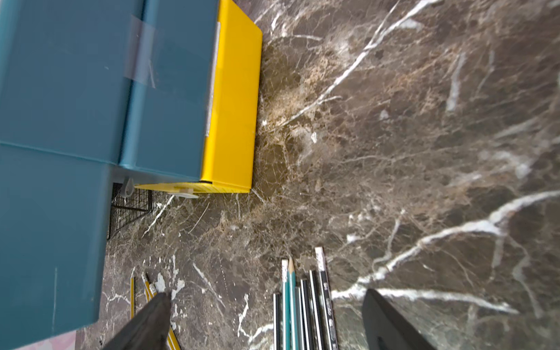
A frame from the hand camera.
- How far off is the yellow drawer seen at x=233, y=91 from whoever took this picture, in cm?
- Approximately 26.2 cm.
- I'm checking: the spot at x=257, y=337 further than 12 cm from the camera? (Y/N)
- Y.
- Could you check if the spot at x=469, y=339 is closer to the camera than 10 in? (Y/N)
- Y.
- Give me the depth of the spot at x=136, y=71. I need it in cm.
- Approximately 17.7 cm.
